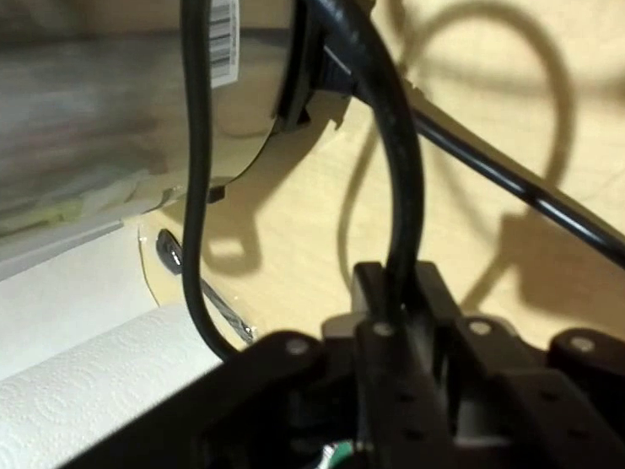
Judging by eye, the spot at pixel column 533, row 24 is 22.9 centimeters from the camera.
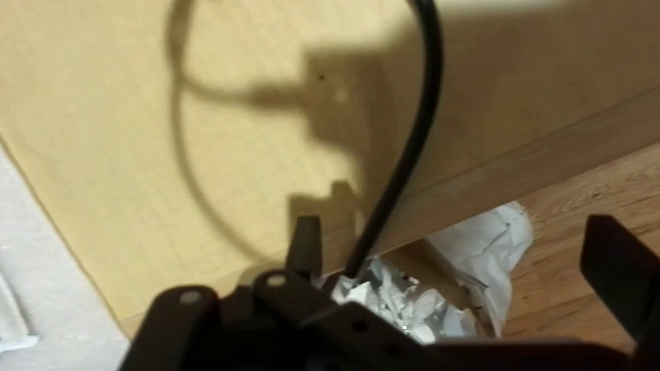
Judging by eye, the spot at pixel column 101, row 214 is 28.8 centimeters from the camera.
